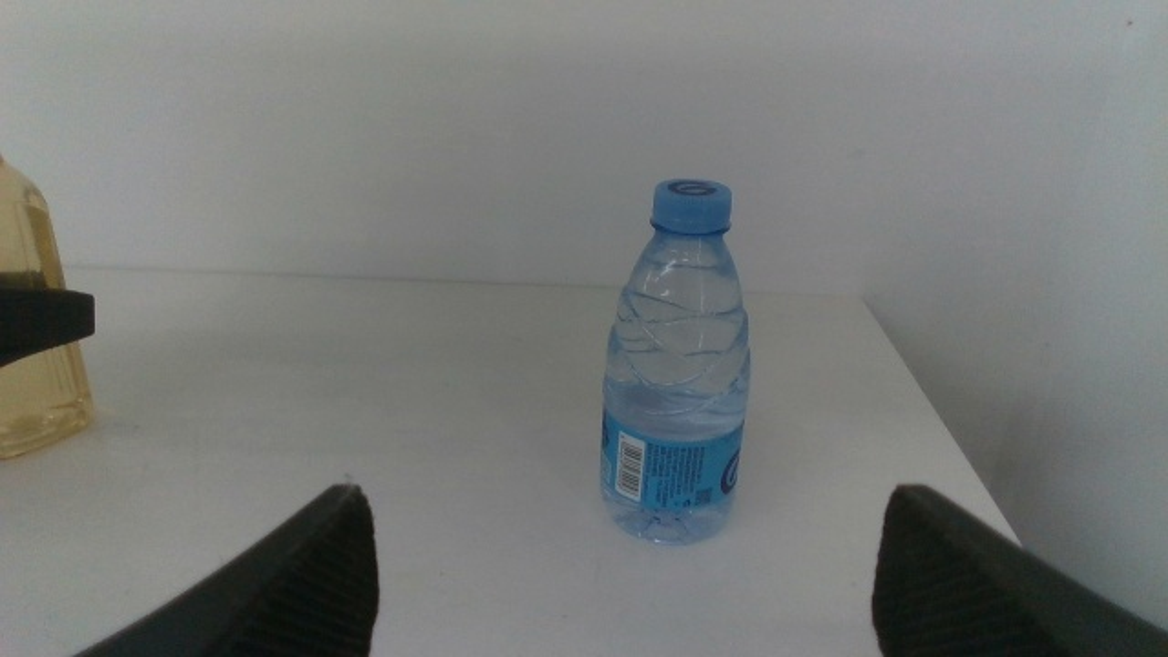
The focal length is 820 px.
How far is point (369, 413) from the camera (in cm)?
47.5
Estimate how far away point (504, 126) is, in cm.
58.5
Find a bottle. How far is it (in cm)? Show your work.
Pixel: (679, 347)
Opposite edges: (670, 543), (685, 182)
Apparent size = √((685 - 670)² + (543 - 182)²) = 361 px
Actual size ≈ 16.3 cm
Depth = focal length × actual size / apparent size = 820 × 16.3 / 361 = 37.0 cm
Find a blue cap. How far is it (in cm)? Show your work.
Pixel: (690, 201)
Opposite edges: (653, 203), (729, 210)
Apparent size = √((729 - 653)² + (210 - 203)²) = 76 px
Actual size ≈ 3.1 cm
Depth = focal length × actual size / apparent size = 820 × 3.1 / 76 = 33.4 cm
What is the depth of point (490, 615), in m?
0.34
